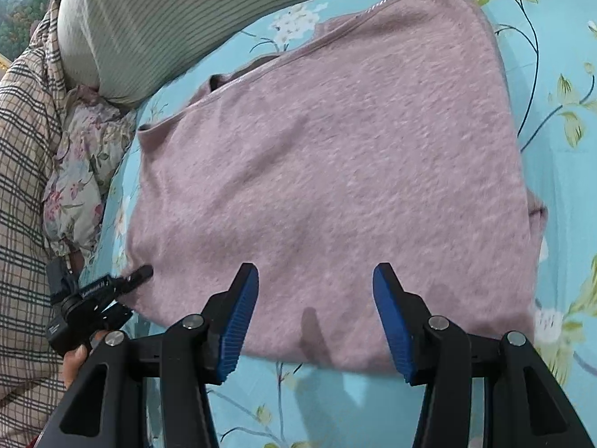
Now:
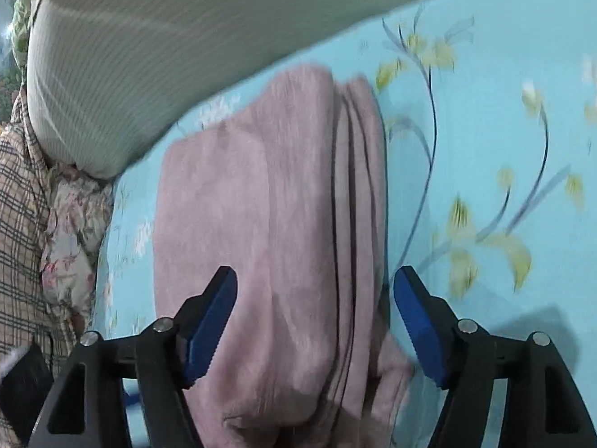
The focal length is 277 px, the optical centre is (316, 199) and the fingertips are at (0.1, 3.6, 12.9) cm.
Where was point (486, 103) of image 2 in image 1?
[565, 26]
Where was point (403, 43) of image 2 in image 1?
out of view
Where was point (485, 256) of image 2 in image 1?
[586, 115]
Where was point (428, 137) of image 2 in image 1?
[529, 37]
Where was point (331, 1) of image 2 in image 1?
out of view
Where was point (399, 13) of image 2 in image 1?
out of view
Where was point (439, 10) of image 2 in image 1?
out of view
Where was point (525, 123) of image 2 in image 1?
[594, 42]
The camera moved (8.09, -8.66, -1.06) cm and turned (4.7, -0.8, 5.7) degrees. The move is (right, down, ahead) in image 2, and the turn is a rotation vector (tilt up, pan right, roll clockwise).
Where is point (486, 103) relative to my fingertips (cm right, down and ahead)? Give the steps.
Match in image 1: (565, 26)
Lens distortion: too large to triangulate
Depth ≈ 13.0 cm
Right of the camera ≈ 9.7 cm
Down from the camera ≈ -5.5 cm
Offset = (right, down, depth) - fingertips = (9.7, -5.5, 13.0) - (0.1, 3.6, 12.9) = (9.6, -9.1, 0.1) cm
Is that point where the fingertips would close? no
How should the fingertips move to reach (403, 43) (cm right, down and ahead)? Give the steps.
Match in image 1: out of view, so can't triangulate
Depth ≈ 18.1 cm
Right of the camera ≈ 6.7 cm
Down from the camera ≈ -12.0 cm
Offset = (right, down, depth) - fingertips = (6.7, -12.0, 18.1) - (0.1, 3.6, 12.9) = (6.6, -15.6, 5.2) cm
Is that point where the fingertips would close? no
